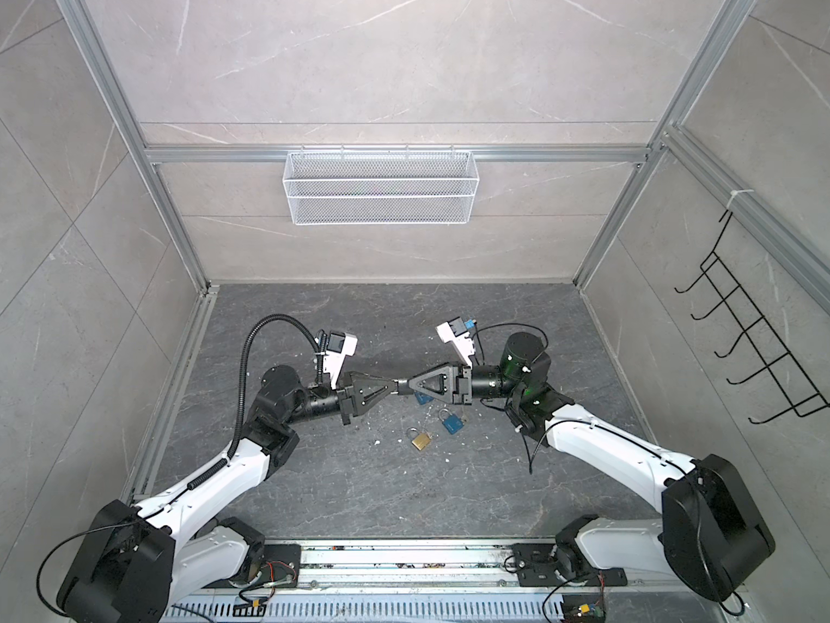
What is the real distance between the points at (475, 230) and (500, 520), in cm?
73.3
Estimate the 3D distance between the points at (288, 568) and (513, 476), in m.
0.496
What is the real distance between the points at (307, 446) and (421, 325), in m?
0.456
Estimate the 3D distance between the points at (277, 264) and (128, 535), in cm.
87.6
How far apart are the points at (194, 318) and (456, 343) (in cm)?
87.0
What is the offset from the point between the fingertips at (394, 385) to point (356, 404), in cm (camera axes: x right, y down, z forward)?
-6.4, 2.8, -2.9
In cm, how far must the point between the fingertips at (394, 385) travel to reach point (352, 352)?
10.1
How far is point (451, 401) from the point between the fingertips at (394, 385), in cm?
10.3
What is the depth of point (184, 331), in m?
1.187
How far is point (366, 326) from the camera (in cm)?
112.9
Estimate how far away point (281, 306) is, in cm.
117.5
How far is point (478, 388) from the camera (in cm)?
67.0
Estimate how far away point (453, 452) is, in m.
0.897
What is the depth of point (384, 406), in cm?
96.4
